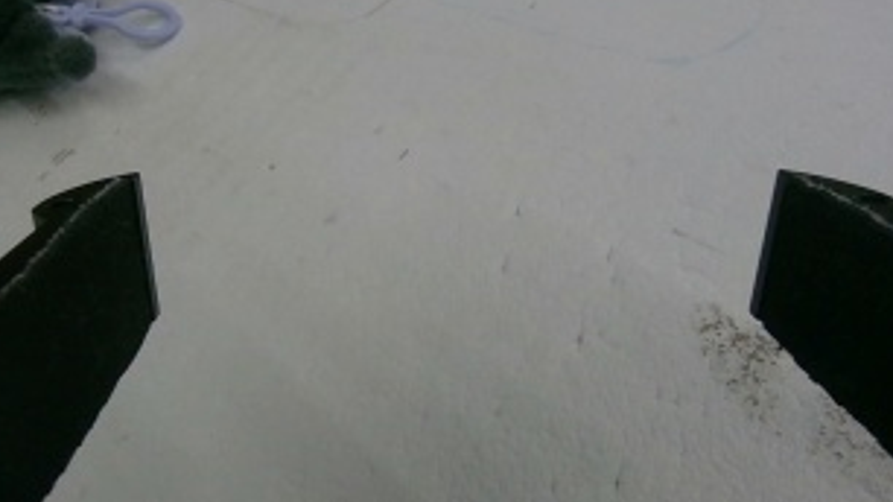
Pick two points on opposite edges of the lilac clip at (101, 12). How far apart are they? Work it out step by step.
Real size ≈ 5.6 cm
Opposite edges: (52, 3), (180, 28)
Apparent size = √((180 − 52)² + (28 − 3)²) = 130 px
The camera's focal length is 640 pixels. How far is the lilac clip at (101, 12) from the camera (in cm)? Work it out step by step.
Distance from the camera = focal length × real size ÷ apparent size = 640 × 5.6 ÷ 130 = 27.6 cm
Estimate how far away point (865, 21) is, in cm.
21.1
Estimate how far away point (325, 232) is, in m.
0.189
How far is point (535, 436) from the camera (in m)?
0.141
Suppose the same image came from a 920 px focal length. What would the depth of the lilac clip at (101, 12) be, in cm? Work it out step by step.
Distance from the camera = focal length × real size ÷ apparent size = 920 × 5.6 ÷ 130 = 39.6 cm
